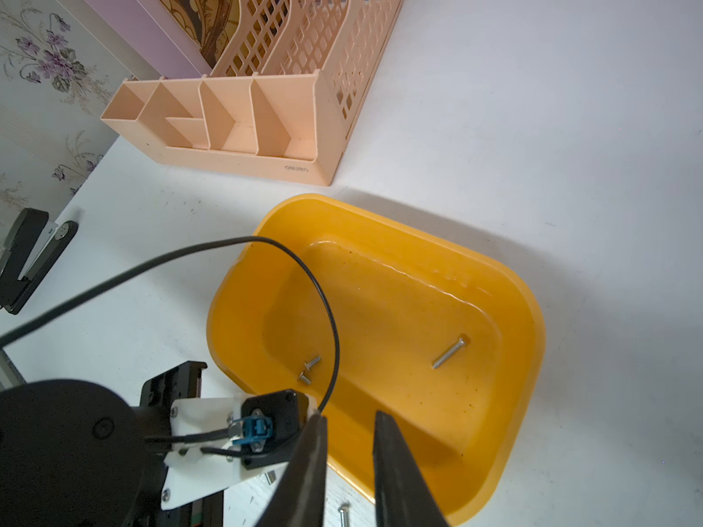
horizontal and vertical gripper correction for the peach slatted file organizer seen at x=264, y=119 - left by 9.6cm, up by 7.2cm
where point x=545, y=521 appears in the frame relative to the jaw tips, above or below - below
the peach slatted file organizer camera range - 35.1cm
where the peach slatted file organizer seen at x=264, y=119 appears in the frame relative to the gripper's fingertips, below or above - above
